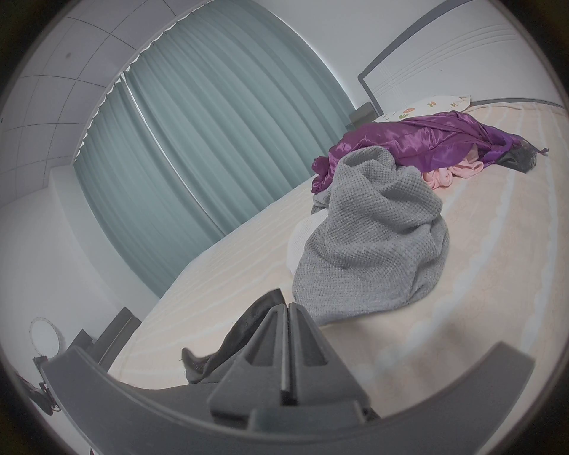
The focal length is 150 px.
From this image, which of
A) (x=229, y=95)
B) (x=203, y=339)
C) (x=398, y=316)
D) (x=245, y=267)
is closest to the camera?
(x=398, y=316)

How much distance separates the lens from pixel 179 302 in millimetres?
463

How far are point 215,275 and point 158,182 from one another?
1.437 metres

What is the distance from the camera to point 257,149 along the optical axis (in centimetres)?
121.3

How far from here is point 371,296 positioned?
10.7 centimetres

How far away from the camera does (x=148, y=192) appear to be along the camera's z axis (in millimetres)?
1278

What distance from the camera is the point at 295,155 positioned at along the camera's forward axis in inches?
49.61

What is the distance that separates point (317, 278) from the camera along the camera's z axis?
15.2cm

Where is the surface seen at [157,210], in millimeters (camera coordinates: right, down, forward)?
(-1364, -188, 1359)

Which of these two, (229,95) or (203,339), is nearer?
(203,339)

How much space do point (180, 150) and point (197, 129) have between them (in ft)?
0.839

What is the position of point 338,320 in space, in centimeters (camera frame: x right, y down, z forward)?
(5.3, 9.1, 13.2)

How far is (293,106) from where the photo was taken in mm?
1118

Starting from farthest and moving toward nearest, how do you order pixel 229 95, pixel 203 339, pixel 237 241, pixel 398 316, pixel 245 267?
pixel 229 95, pixel 237 241, pixel 245 267, pixel 203 339, pixel 398 316

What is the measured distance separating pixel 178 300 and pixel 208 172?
111.0 centimetres

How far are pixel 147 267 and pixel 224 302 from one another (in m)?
2.201

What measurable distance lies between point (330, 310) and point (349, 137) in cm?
24.7

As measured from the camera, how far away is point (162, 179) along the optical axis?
4.084 feet

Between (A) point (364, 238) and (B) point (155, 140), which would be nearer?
(A) point (364, 238)

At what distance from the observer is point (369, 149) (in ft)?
0.483

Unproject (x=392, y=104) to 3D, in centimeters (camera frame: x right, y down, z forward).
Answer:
(72.1, -81.9, 71.5)

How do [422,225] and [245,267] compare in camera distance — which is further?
[245,267]

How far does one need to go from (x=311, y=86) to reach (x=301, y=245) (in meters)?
1.548
